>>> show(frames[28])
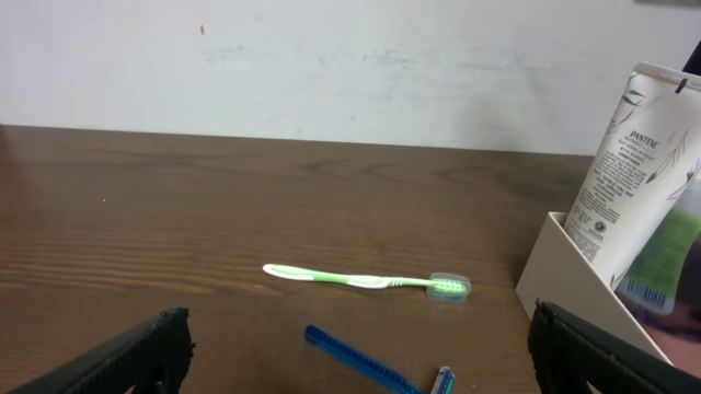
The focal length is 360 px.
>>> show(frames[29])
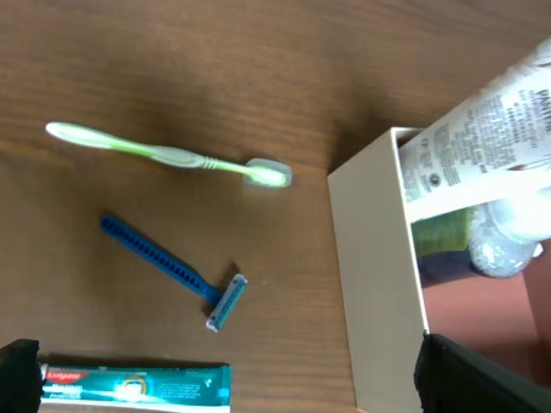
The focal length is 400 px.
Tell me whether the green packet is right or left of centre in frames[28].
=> Right.
